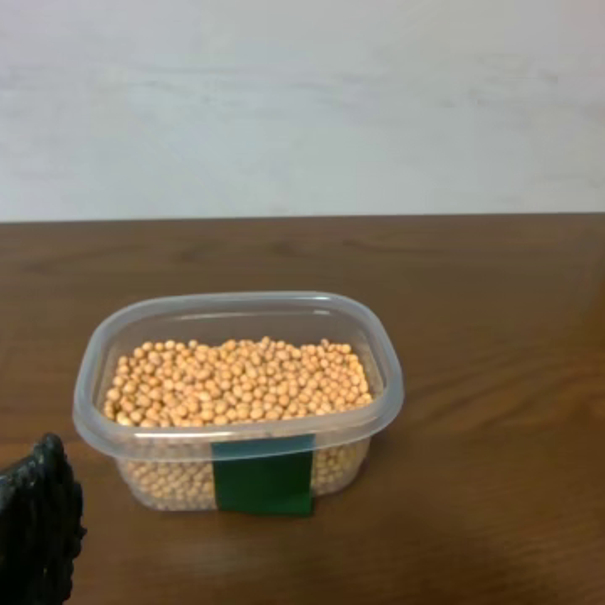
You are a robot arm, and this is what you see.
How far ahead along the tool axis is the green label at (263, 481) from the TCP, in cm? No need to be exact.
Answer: 13
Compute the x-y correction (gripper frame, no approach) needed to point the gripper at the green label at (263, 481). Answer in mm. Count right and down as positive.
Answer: -36, 115
